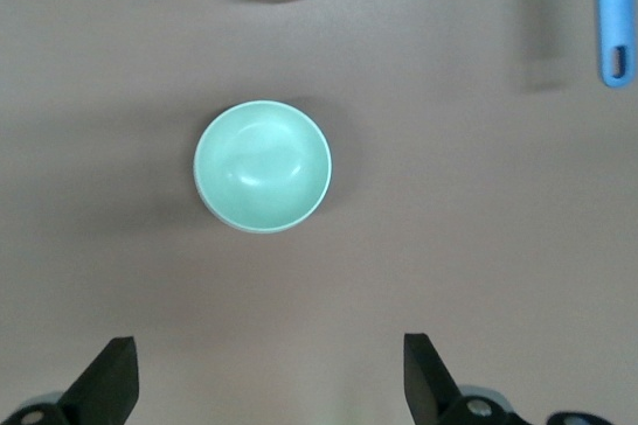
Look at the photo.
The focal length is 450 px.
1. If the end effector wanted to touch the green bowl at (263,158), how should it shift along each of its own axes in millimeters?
26 millimetres to the left, 44 millimetres up and 326 millimetres forward, relative to the hand.
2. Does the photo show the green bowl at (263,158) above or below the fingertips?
In the photo, the green bowl at (263,158) is above the fingertips.
